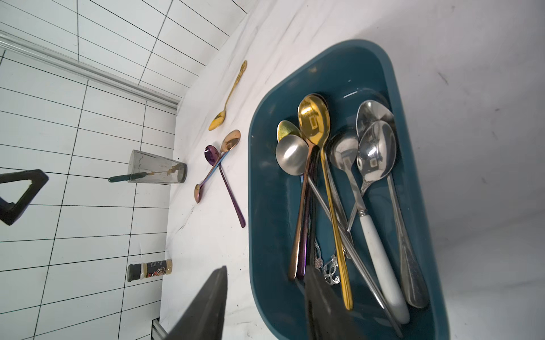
end effector tip to the purple spoon at (211, 151) distance:
37 centimetres.
the long thin gold spoon at (220, 117) approach depth from the fingertips:
39 centimetres.
the long thin gold spoon at (220, 117) lateral offset from the fingertips:
Left by 11 centimetres.
